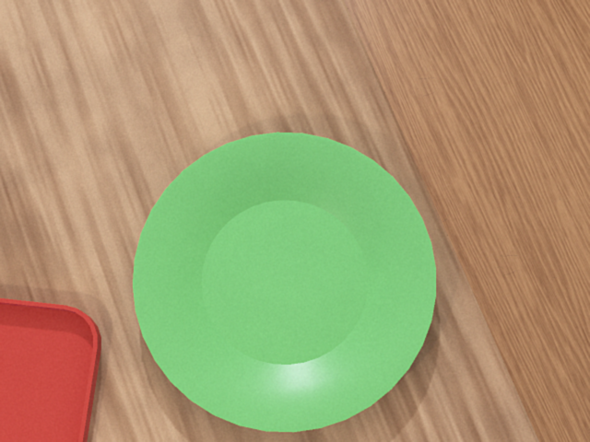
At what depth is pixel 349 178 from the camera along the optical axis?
0.512 metres

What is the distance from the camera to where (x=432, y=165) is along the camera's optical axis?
4.815ft

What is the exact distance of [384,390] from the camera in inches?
18.97

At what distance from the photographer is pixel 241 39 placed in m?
0.545

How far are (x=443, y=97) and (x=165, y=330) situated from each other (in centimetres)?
108.2

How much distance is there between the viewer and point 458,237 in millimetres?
1442

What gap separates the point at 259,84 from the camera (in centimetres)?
53.8

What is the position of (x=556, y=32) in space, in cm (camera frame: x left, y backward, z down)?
(-43.2, -152.2, -31.1)

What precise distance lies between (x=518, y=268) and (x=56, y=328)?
3.429 ft

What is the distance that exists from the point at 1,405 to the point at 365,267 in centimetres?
21.0

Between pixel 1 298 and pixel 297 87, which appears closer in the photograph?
pixel 1 298

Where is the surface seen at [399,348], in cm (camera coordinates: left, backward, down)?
(-5.6, -48.9, 6.8)

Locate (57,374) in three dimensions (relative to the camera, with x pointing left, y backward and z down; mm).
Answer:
(128, -496, 83)

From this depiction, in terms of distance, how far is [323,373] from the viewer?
1.616ft

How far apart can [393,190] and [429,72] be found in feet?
3.395

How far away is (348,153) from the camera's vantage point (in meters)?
0.511

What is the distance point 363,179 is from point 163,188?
4.47 inches

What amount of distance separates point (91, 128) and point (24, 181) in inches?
1.91

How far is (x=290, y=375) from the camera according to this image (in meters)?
0.494
